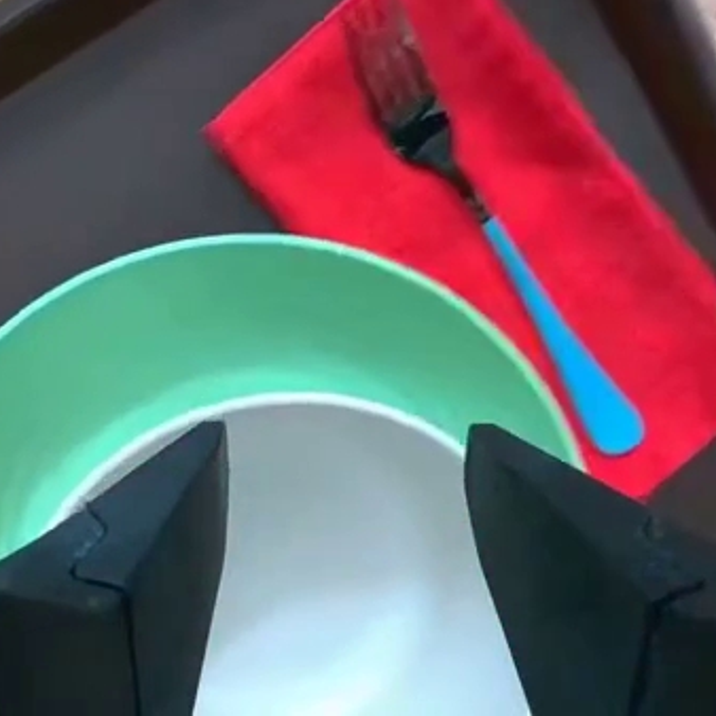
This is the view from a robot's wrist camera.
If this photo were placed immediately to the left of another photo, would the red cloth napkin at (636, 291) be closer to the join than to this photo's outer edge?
Yes
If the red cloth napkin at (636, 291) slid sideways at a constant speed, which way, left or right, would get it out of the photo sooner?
Right
